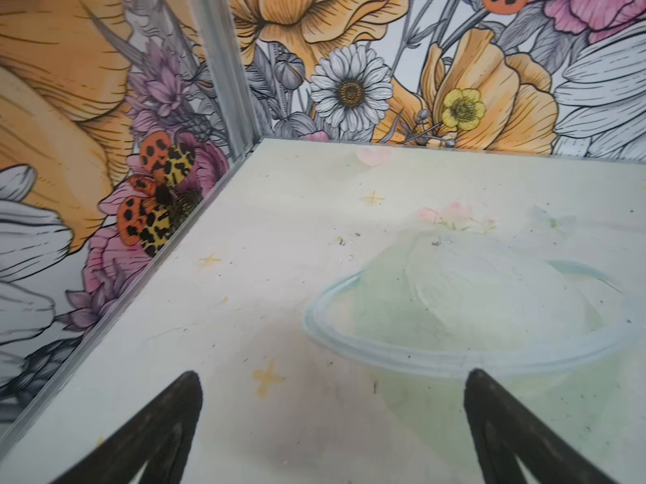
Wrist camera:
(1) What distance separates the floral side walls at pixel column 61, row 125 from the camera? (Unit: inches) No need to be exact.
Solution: 10 inches
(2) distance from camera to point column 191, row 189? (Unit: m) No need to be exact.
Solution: 0.40 metres
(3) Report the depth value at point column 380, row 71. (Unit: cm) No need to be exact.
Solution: 39 centimetres
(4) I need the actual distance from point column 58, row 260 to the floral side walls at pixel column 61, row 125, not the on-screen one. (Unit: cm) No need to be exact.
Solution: 11 centimetres
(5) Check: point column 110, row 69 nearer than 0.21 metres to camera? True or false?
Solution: false
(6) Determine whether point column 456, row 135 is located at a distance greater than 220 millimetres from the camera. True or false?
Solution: true
